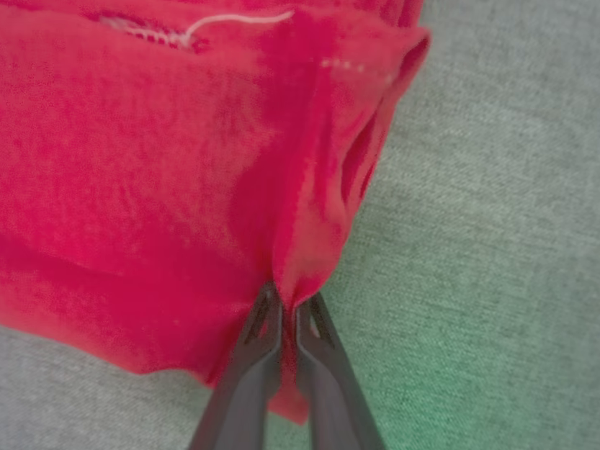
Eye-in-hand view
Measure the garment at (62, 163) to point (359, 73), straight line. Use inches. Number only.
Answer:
3.0
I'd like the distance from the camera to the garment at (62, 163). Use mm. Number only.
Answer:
86
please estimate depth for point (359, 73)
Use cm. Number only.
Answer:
8.1
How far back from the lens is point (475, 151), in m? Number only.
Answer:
0.094
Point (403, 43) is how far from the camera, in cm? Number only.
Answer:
8.4
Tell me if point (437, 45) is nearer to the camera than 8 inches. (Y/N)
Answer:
Y
